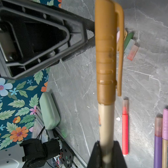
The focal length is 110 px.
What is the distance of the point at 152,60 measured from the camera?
22.9cm

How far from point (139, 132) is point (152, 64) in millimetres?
159

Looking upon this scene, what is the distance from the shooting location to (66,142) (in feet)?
1.571

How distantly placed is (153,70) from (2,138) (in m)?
0.812

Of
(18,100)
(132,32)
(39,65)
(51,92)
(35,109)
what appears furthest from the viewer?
(35,109)

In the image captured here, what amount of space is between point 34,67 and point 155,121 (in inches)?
9.59

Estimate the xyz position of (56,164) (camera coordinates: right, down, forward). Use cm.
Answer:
(-11.3, 33.0, 50.5)

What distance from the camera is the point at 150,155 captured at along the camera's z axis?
0.724 ft

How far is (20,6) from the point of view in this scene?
0.101 metres

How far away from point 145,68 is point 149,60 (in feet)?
0.063

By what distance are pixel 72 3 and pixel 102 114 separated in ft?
1.897

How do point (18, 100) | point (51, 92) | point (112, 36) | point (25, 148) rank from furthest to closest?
point (18, 100), point (51, 92), point (25, 148), point (112, 36)

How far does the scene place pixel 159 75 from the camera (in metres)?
0.217

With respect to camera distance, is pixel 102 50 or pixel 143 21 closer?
pixel 102 50

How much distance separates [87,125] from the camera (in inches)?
15.21

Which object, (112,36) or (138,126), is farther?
(138,126)

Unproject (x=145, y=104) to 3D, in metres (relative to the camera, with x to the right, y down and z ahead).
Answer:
(0.147, 0.046, 0.237)

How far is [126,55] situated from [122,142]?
226 millimetres

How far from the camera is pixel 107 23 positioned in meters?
0.057

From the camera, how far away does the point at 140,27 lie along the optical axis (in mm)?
257

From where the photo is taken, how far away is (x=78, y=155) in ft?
1.365

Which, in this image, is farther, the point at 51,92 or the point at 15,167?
the point at 51,92

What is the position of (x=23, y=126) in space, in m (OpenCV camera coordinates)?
(-0.351, 0.238, 0.734)
